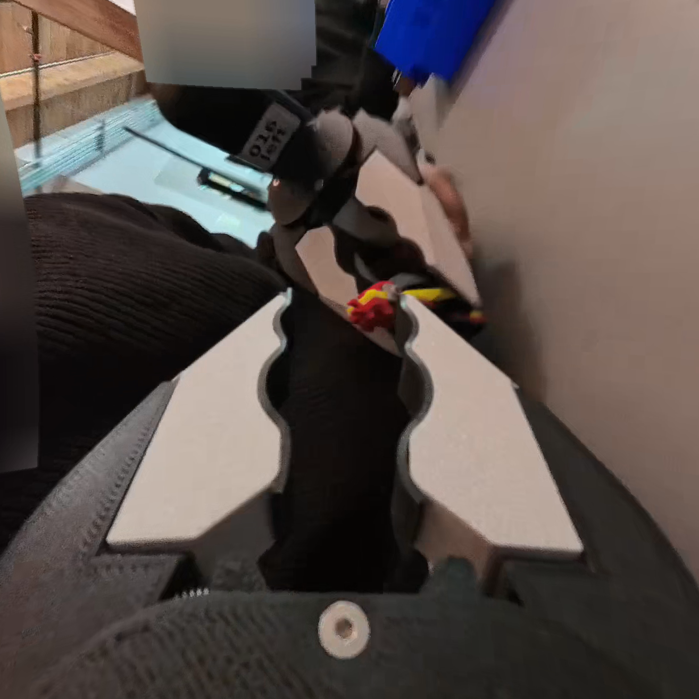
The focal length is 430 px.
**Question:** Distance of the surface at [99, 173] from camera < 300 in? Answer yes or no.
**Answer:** yes

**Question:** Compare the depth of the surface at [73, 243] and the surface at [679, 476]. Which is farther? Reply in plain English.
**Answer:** The surface at [73, 243] is further.

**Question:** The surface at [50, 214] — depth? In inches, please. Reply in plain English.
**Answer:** Depth: 11.4 in.

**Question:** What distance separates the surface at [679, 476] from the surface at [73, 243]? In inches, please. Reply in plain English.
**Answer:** About 12.5 in, straight-line.

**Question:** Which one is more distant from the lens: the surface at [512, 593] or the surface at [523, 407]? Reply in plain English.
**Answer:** I'd go with the surface at [523, 407].

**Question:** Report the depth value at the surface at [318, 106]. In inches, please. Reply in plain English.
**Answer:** Its depth is about 42.2 in.

